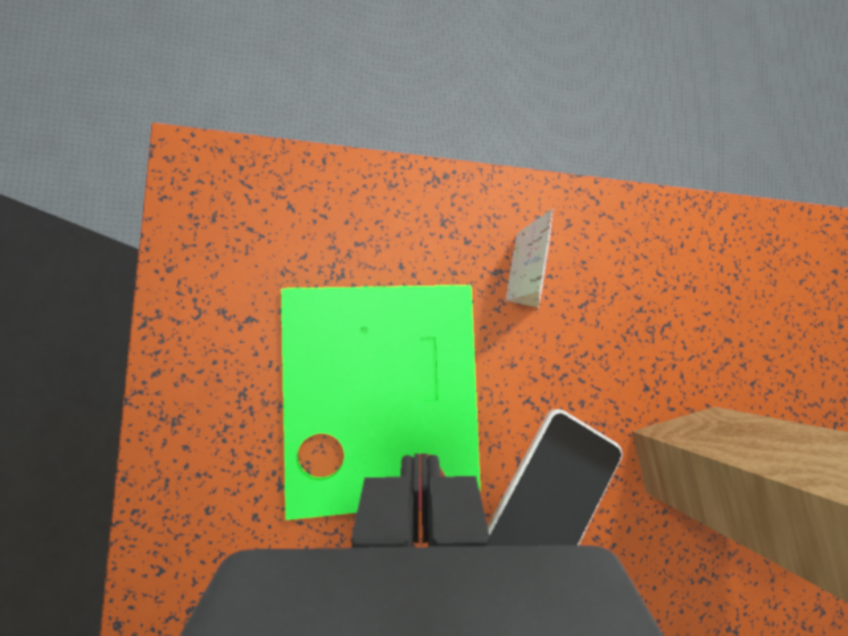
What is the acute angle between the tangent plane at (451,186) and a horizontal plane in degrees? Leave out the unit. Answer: 0
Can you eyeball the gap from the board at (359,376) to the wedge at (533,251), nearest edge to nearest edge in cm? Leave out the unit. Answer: 3.2
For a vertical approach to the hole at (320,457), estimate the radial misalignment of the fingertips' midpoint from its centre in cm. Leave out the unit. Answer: 6.5
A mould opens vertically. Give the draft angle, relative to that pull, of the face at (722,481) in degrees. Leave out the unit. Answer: 0
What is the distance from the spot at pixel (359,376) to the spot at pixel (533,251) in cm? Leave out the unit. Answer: 16.4
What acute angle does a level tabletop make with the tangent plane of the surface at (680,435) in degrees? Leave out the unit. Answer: 90
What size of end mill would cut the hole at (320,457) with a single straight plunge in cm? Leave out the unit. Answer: 3.6
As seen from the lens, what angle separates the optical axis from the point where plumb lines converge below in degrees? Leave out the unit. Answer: 9
